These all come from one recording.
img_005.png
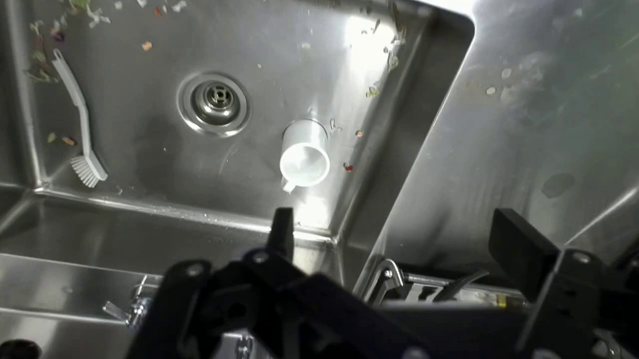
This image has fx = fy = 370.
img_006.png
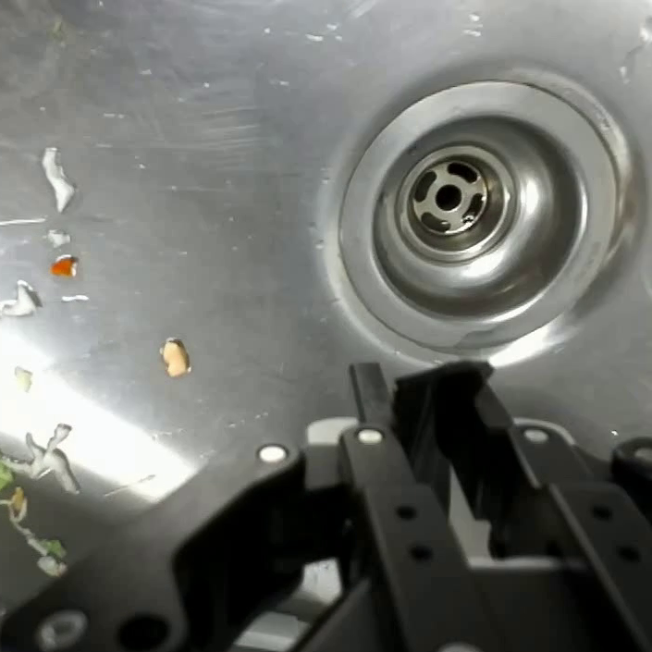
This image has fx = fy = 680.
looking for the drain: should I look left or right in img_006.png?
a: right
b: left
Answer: a
